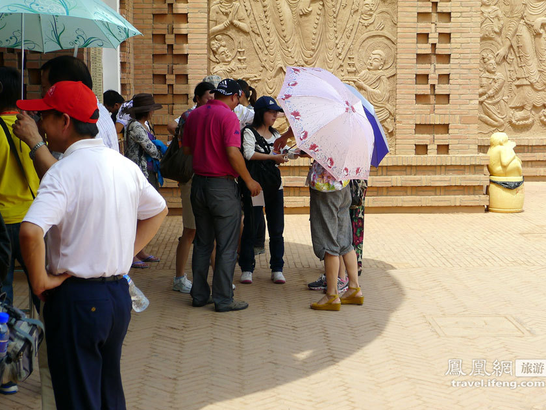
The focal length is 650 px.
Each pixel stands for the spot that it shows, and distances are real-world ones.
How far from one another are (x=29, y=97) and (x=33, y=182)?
11.5 feet

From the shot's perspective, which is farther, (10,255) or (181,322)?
(181,322)

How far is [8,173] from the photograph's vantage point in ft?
14.6

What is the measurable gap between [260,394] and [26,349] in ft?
6.84

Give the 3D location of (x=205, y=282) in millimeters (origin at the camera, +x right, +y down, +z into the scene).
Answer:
(-665, 767, 6404)

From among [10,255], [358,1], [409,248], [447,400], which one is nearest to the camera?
[10,255]

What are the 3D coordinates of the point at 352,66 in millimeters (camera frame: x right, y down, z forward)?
(1483, -2591, 12237)

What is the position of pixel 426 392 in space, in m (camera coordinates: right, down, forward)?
(1.05, 1.28, 4.45)

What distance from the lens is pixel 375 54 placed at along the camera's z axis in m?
12.1

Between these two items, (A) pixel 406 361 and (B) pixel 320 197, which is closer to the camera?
(A) pixel 406 361

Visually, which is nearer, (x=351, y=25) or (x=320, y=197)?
(x=320, y=197)

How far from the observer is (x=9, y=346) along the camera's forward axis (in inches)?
103

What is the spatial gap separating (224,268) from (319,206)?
3.50 ft

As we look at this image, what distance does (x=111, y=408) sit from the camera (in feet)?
10.0

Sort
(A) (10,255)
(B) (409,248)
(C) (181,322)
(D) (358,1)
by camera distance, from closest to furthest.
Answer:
(A) (10,255), (C) (181,322), (B) (409,248), (D) (358,1)

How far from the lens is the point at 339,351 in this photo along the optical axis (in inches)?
206

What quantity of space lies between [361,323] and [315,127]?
182 cm

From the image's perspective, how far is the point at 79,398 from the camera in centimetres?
292

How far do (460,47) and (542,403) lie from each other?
893cm

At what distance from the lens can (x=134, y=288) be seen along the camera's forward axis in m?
3.51

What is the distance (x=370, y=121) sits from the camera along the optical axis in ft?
21.5

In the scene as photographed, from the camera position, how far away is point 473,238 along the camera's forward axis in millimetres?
9809

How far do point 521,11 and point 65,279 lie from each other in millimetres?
15428
